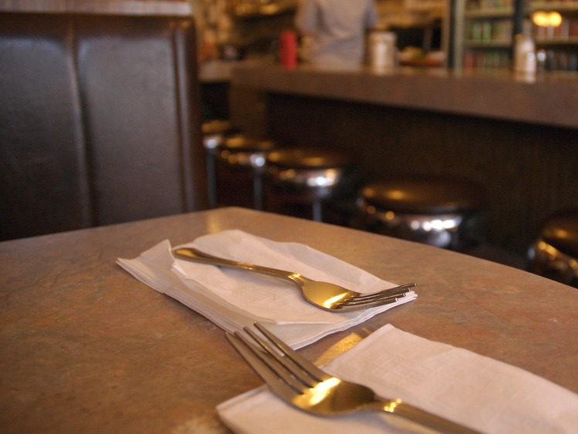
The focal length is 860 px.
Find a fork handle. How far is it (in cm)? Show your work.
Pixel: (230, 263)
Edge pixels: (173, 250), (300, 278)
Size in pixels = √((300 - 173)² + (278 - 250)²) = 130 px
True size ≈ 9.6 cm
Distance = focal length · true size / size in pixels = 860 · 9.6 / 130 = 63.5 cm
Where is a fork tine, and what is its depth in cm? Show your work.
Pixel: (266, 368)
Edge pixels: (226, 333), (295, 395)
Size in pixels = √((295 - 226)² + (395 - 333)²) = 93 px
True size ≈ 5.0 cm
Distance = focal length · true size / size in pixels = 860 · 5.0 / 93 = 46.2 cm
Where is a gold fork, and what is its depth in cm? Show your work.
Pixel: (307, 284)
Edge pixels: (173, 252), (404, 296)
Size in pixels = √((404 - 173)² + (296 - 252)²) = 235 px
True size ≈ 15.4 cm
Distance = focal length · true size / size in pixels = 860 · 15.4 / 235 = 56.4 cm
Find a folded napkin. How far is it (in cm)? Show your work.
Pixel: (256, 288)
Edge pixels: (117, 260), (411, 300)
Size in pixels = √((411 - 117)² + (300 - 260)²) = 297 px
True size ≈ 20.3 cm
Distance = focal length · true size / size in pixels = 860 · 20.3 / 297 = 58.8 cm
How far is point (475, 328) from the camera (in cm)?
53.5
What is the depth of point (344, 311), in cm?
54.2
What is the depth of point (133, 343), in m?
0.52
